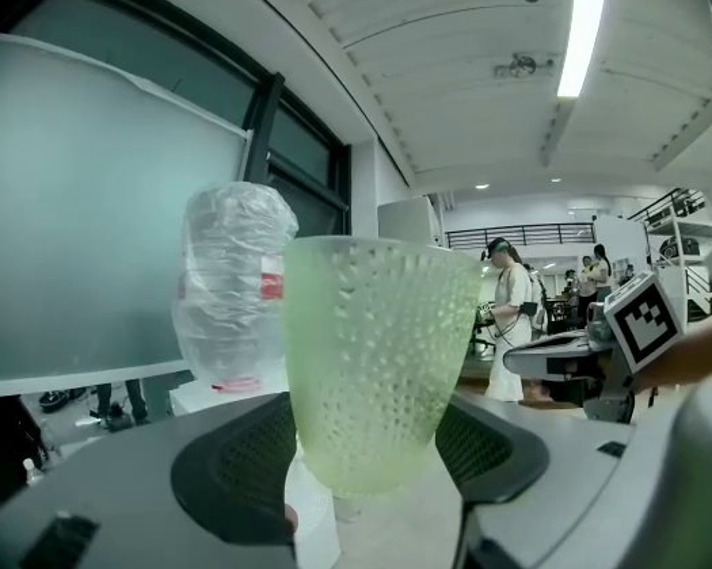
- The upright green cup seen at (368, 350) is how far from the camera?
A. 28 millimetres B. 56 millimetres
- B. 56 millimetres
- Point (233, 308) is how far from the camera?
A. 360 millimetres B. 664 millimetres C. 1225 millimetres
- A. 360 millimetres
- Point (449, 110) is how far from the camera?
A. 1596 millimetres B. 1103 millimetres
- A. 1596 millimetres
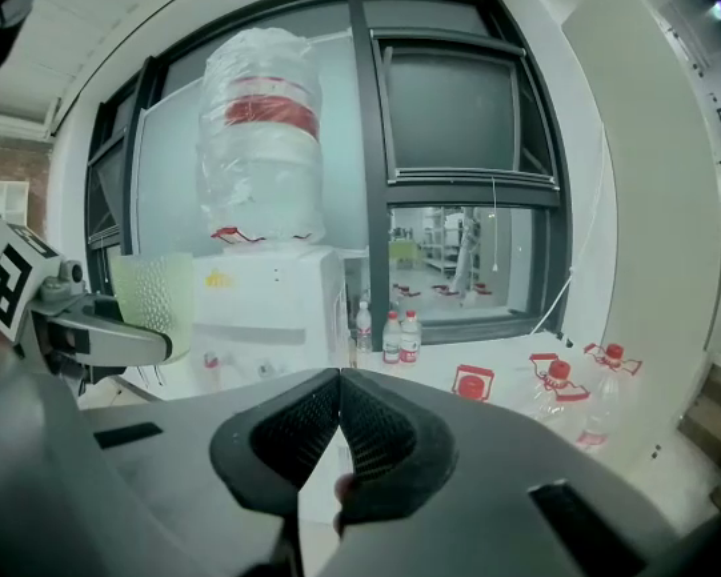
- Point (309, 105) is how far from the camera?
A. 481 millimetres B. 291 millimetres
- B. 291 millimetres
- Point (388, 268) is how far from the camera?
A. 435 millimetres B. 129 millimetres C. 237 millimetres D. 798 millimetres
- D. 798 millimetres
- Point (367, 167) is how far from the camera?
A. 713 millimetres B. 67 millimetres C. 147 millimetres D. 324 millimetres
- A. 713 millimetres
